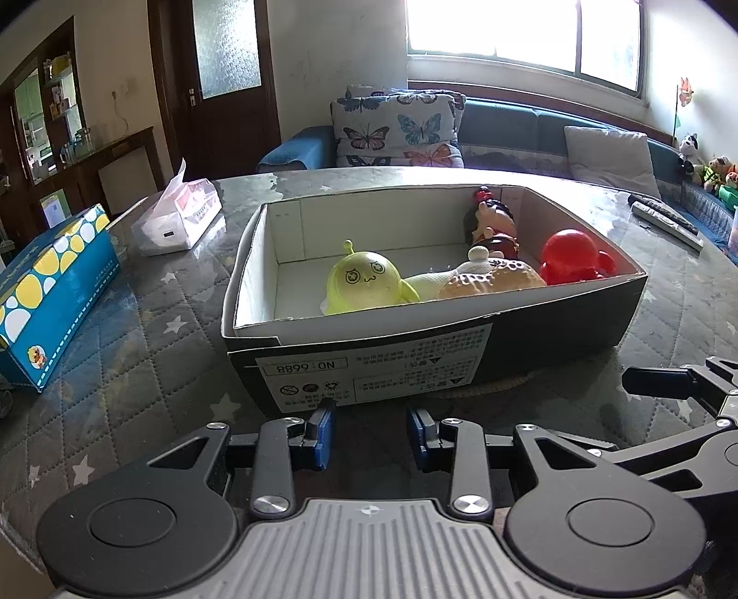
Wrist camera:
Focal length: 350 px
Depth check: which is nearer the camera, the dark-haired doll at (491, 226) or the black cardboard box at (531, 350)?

black cardboard box

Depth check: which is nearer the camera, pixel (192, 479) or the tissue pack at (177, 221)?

pixel (192, 479)

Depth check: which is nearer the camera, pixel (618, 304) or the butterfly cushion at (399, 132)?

pixel (618, 304)

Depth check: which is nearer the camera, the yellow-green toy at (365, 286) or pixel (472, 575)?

pixel (472, 575)

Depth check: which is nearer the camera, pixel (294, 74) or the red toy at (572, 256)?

red toy at (572, 256)

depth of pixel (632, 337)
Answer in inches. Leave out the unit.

9.4

